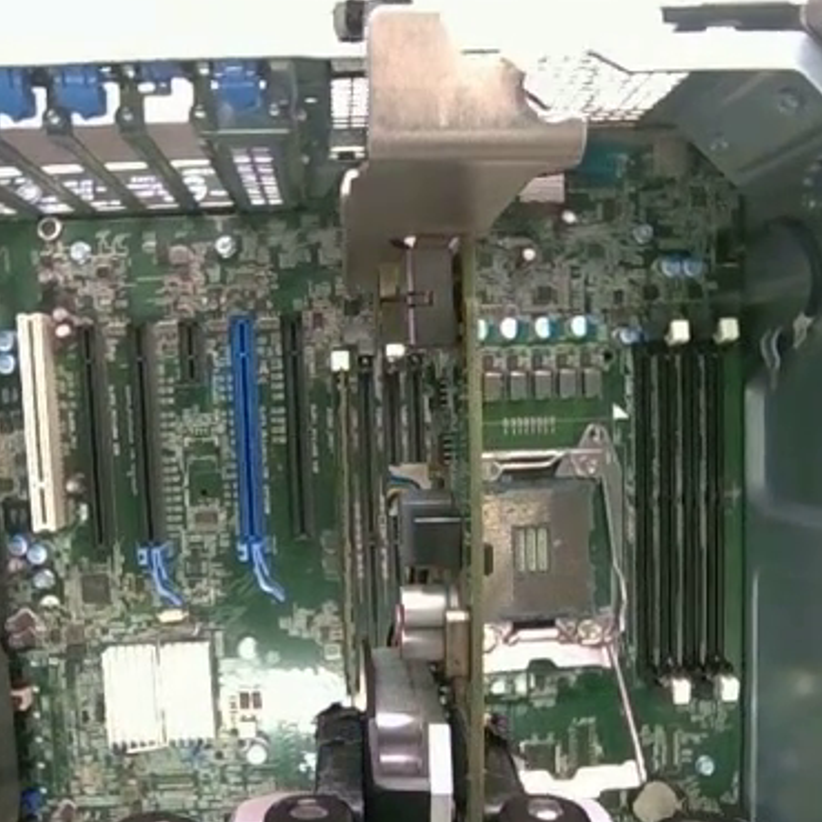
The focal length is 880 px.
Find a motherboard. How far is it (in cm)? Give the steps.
Pixel: (198, 445)
Opposite edges: (8, 540), (740, 473)
Size in pixels = √((740 − 8)² + (540 − 473)²) = 735 px
Actual size ≈ 30.4 cm
Depth = focal length × actual size ÷ size in pixels = 880 × 30.4 ÷ 735 = 36.4 cm
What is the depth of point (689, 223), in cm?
35.8
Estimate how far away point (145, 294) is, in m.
0.352
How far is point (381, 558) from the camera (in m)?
0.361
